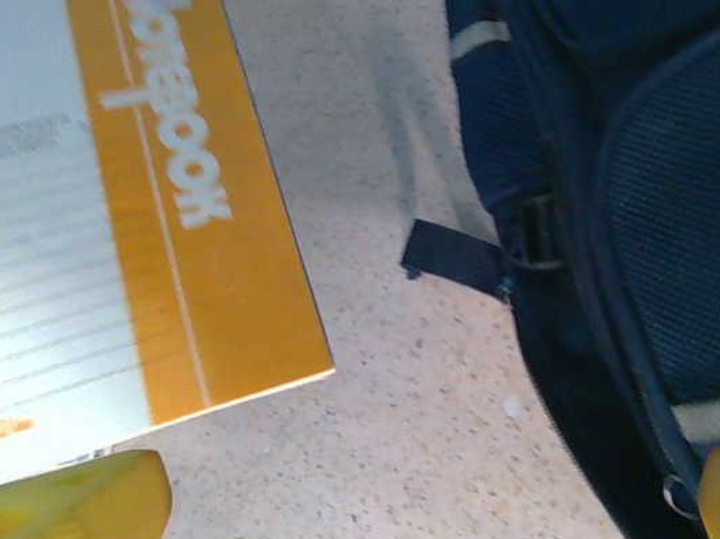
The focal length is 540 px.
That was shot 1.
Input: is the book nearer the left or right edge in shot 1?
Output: left
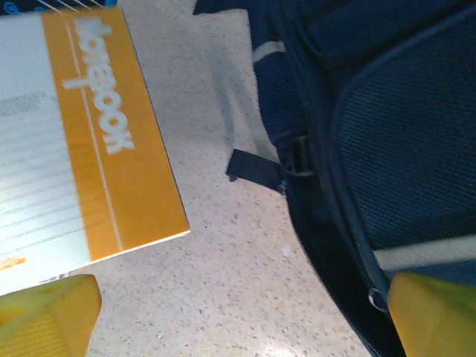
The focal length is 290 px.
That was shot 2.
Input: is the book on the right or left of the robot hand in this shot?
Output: left
